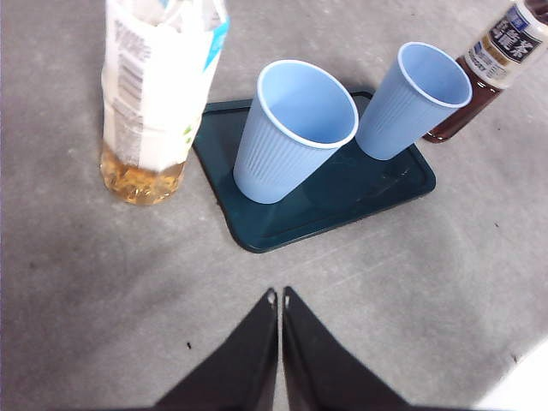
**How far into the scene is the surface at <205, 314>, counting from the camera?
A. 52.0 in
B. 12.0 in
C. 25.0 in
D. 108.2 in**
B

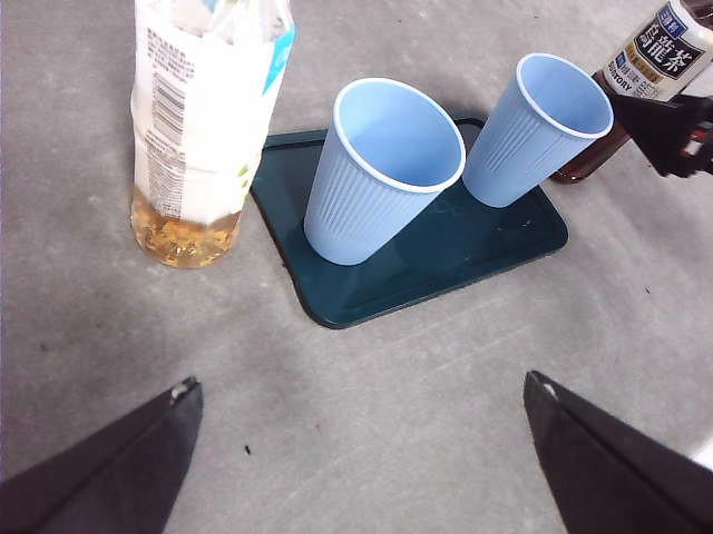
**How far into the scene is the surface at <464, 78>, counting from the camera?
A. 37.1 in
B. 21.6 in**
B

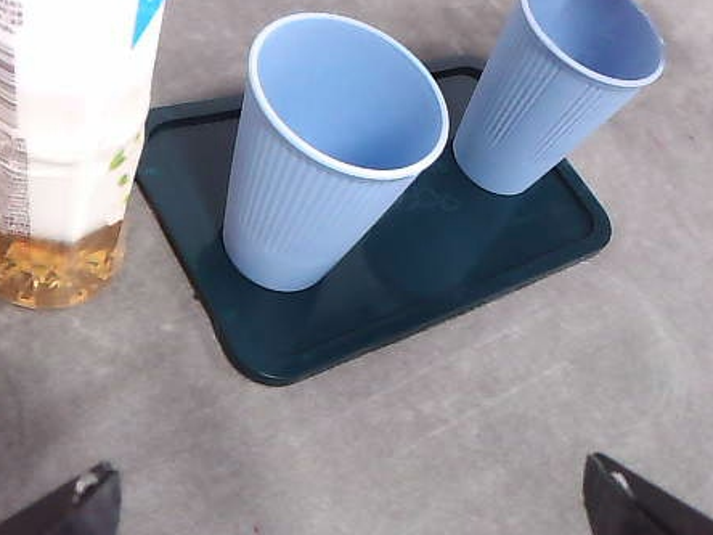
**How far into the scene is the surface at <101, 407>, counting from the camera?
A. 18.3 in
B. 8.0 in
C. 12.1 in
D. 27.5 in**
C

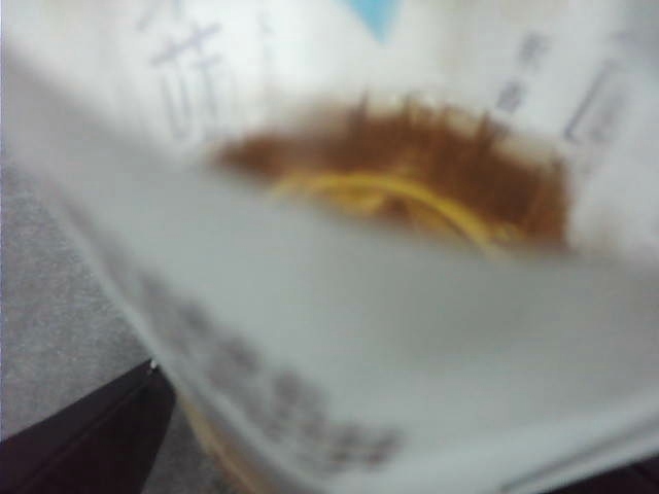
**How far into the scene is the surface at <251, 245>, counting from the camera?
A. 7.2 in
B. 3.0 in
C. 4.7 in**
A

